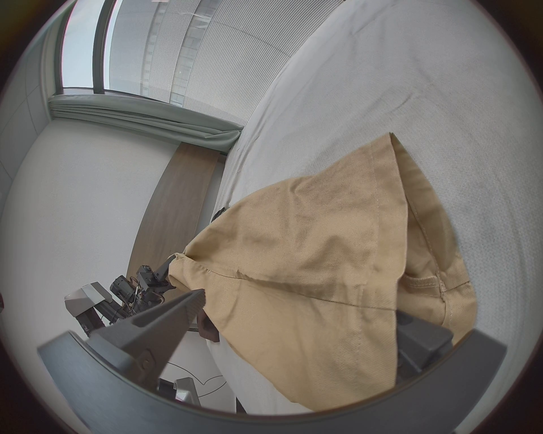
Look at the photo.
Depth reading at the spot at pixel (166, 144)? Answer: 111.2 centimetres
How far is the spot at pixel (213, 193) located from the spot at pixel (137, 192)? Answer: 61.1 centimetres
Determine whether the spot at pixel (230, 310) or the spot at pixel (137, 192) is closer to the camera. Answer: The spot at pixel (230, 310)
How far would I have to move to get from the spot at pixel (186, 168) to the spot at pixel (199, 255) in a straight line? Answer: 110.5 centimetres
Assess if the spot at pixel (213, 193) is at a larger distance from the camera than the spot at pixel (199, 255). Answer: Yep
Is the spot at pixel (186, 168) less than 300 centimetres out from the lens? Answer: Yep
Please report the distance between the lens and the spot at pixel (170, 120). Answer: 91.3 centimetres
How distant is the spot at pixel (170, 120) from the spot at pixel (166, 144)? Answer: 27.8 centimetres
